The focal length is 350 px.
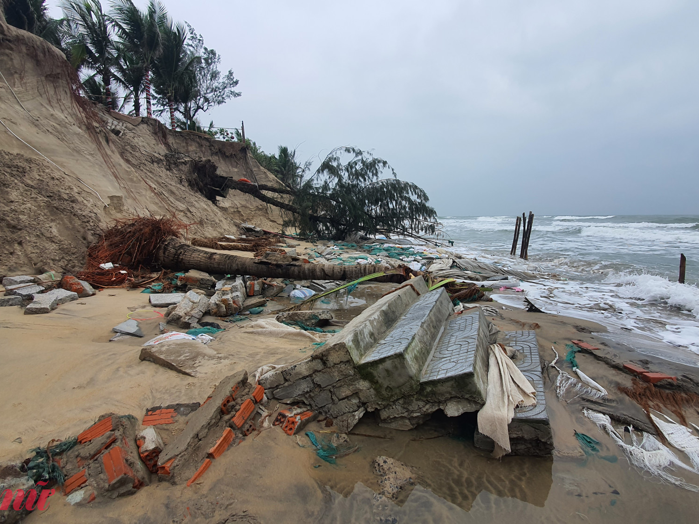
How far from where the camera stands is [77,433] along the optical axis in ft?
6.43

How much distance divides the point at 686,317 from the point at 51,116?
12.2 meters

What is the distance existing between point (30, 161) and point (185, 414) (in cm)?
616

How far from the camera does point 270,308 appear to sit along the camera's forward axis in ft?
16.4

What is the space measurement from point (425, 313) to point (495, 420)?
1.24 metres

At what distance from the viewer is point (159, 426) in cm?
218

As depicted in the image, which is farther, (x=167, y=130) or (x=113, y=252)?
(x=167, y=130)

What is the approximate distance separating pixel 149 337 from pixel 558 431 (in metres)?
3.70

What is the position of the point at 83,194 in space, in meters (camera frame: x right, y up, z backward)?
(-4.65, 1.18, -6.49)

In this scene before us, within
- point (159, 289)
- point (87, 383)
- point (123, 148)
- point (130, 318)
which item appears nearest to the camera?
point (87, 383)

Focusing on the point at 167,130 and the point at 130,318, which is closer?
the point at 130,318

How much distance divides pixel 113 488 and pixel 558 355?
150 inches

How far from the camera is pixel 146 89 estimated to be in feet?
61.1

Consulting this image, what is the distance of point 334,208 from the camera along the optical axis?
43.8 feet

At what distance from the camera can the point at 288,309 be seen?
486cm

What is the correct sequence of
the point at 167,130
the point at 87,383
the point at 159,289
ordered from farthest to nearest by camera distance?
1. the point at 167,130
2. the point at 159,289
3. the point at 87,383

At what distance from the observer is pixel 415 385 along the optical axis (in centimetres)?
215

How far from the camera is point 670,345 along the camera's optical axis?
3.98 m

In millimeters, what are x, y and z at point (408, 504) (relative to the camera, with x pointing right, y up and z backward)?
(321, -1278, -1813)

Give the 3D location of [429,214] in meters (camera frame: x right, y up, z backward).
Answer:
(3.21, 1.86, -13.49)

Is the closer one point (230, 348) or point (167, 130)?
point (230, 348)

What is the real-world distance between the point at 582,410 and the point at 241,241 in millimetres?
8701

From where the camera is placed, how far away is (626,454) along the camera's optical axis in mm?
2122
